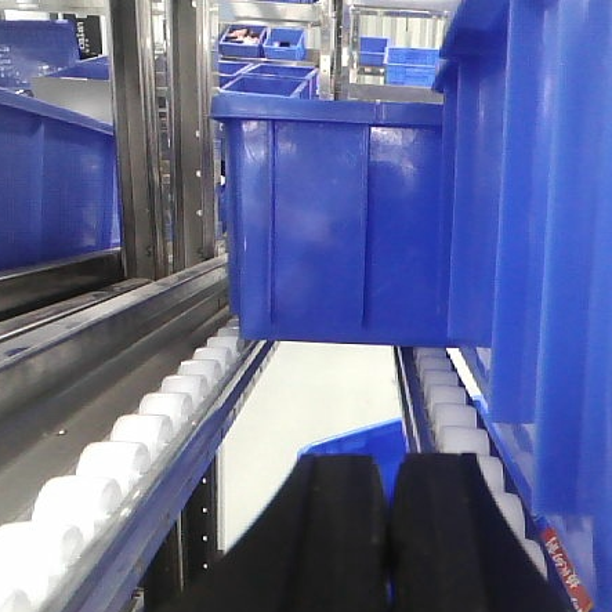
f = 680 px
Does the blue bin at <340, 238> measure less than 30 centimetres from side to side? Yep.
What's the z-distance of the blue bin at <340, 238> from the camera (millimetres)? 511 millimetres.
